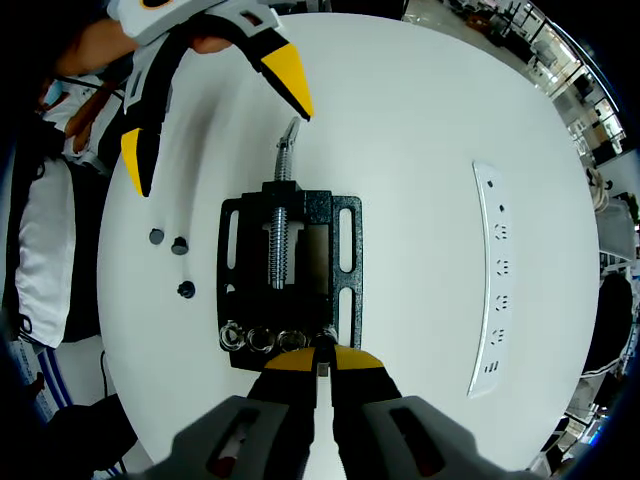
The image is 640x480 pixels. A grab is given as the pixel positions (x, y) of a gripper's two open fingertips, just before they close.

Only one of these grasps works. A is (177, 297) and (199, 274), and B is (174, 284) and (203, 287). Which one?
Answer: B

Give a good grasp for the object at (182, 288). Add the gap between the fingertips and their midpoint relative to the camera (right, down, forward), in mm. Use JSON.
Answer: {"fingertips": [[176, 288], [200, 291]], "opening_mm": 36, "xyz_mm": [-144, 46, 188]}

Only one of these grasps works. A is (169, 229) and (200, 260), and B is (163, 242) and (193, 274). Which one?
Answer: A

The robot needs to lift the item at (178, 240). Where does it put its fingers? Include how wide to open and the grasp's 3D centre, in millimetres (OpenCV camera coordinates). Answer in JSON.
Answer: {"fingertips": [[180, 219], [185, 273]], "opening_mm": 60, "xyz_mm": [-154, 0, 193]}

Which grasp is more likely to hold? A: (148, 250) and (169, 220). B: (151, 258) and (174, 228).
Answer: A

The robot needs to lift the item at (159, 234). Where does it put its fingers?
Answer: [[158, 260], [160, 215]]

